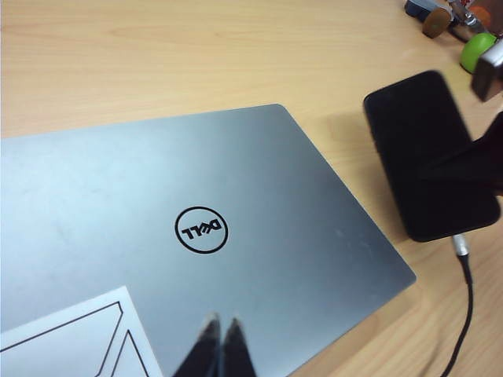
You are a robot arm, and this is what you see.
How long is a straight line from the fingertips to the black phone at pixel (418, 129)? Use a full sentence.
Right now, the black phone is 0.327 metres from the gripper tips.

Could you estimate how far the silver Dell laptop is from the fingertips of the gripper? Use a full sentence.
The separation between the fingertips and the silver Dell laptop measures 0.169 metres.

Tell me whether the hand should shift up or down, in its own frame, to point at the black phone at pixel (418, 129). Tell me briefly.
It's down in the gripper's frame.

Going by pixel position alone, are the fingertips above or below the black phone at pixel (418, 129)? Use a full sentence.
The fingertips appear below the black phone at pixel (418, 129) in the picture.

